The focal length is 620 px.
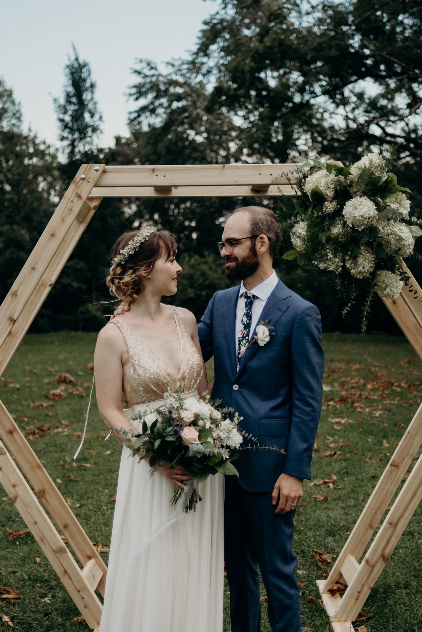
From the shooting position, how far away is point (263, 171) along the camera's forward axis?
352cm

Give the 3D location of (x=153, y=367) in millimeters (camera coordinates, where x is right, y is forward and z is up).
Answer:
(-296, 3169, -262)

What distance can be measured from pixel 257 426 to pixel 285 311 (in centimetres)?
61

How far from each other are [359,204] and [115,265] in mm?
1310

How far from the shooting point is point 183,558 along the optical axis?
3.05 m

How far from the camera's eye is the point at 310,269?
3260 mm

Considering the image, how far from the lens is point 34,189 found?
32.6 meters

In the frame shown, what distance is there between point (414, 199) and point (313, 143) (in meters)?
4.74

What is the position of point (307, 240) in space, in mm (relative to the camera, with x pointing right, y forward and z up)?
(496, 3183, 387)

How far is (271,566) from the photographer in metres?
3.23

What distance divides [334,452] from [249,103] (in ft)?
37.6

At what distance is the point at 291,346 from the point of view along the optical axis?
3.21 m

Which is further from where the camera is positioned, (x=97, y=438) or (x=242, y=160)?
(x=242, y=160)

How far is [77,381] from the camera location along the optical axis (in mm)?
12796

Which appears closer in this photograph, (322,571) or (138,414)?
(138,414)

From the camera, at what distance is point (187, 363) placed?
3252 mm

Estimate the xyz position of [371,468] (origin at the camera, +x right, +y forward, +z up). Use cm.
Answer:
(185, 713, -176)

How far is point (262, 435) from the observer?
10.5 ft

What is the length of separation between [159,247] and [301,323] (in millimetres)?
860

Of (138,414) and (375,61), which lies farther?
(375,61)

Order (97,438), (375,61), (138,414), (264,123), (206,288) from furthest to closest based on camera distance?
(206,288) → (264,123) → (375,61) → (97,438) → (138,414)

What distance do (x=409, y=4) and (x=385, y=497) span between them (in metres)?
12.7

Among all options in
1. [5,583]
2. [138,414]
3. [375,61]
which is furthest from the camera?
[375,61]
